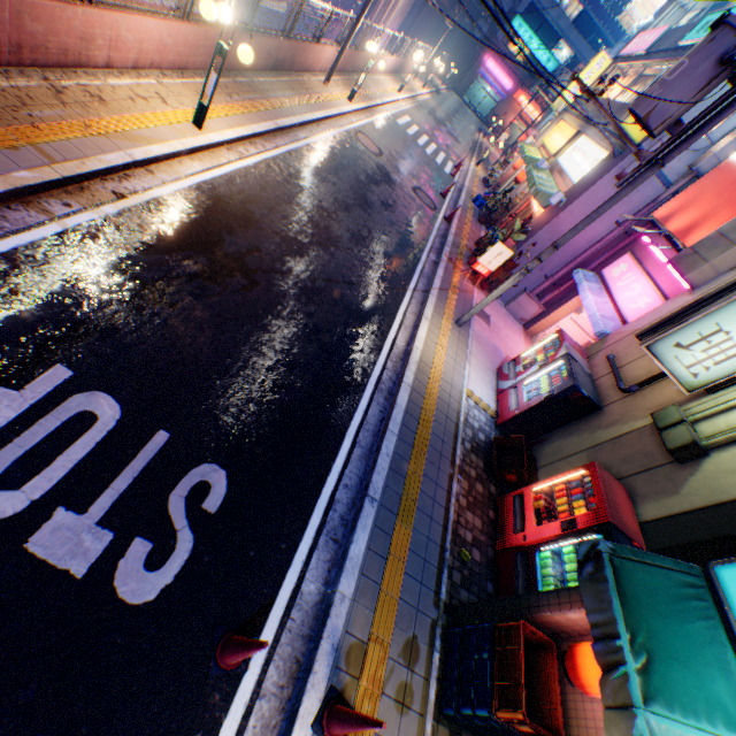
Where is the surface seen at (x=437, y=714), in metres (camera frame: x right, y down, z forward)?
(0.85, 4.24, 4.50)

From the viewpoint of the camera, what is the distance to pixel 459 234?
15688 millimetres

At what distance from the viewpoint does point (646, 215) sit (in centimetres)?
1141

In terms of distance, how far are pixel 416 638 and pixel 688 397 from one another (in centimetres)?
617

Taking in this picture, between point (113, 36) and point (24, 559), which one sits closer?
point (24, 559)

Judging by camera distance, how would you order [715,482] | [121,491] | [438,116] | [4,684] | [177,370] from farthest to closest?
[438,116] > [715,482] > [177,370] > [121,491] > [4,684]

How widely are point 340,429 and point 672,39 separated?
2028 centimetres

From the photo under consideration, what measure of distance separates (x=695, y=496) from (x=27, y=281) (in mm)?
9558

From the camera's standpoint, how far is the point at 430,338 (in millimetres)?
9328

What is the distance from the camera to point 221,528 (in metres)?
4.31

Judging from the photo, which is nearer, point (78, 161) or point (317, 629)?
point (317, 629)

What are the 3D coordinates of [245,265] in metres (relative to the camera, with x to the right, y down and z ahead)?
(-2.31, -1.94, 6.93)

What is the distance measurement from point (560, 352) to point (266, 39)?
1207cm

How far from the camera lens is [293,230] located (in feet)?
28.0

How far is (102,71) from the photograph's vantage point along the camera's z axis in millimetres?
6992

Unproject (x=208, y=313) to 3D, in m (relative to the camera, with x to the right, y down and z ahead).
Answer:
(-2.52, -0.87, 5.83)

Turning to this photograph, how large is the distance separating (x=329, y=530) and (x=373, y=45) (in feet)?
59.2

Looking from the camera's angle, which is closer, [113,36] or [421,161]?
[113,36]

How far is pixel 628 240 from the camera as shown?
1162 centimetres

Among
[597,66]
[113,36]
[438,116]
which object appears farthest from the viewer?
[438,116]

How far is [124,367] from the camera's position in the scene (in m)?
4.61

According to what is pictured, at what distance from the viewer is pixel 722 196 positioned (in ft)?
29.0

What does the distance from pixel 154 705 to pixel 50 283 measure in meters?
4.74
